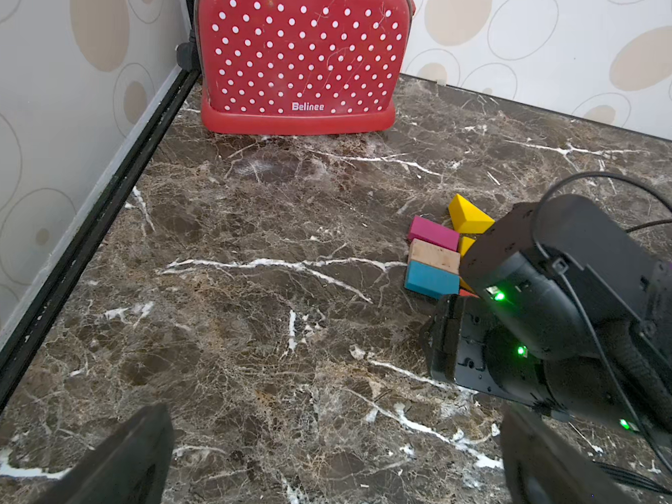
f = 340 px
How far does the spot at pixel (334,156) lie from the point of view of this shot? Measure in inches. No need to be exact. 19 inches
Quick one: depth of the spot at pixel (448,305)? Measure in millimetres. 288 millimetres
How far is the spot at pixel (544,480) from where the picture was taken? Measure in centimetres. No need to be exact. 8 centimetres
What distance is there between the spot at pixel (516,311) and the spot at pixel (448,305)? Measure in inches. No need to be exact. 4 inches
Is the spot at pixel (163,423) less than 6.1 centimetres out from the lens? nope
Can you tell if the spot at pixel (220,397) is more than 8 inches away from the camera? yep
